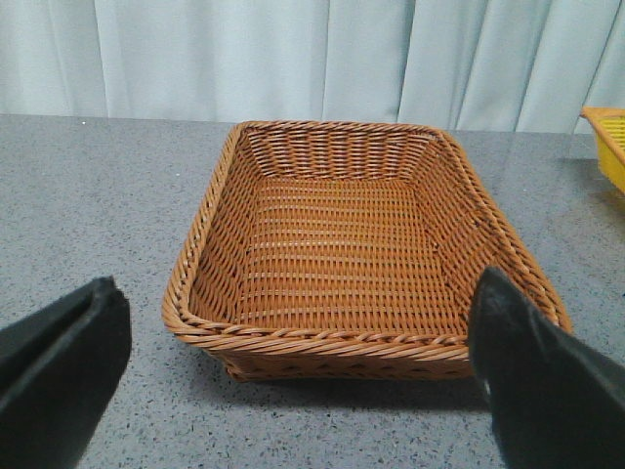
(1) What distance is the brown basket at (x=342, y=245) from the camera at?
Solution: Maybe 436 mm.
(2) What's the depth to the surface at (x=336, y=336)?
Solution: 261 mm, roughly.
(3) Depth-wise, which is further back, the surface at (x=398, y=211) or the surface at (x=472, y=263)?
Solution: That's the surface at (x=398, y=211).
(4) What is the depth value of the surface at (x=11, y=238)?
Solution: Somewhere near 435 mm.
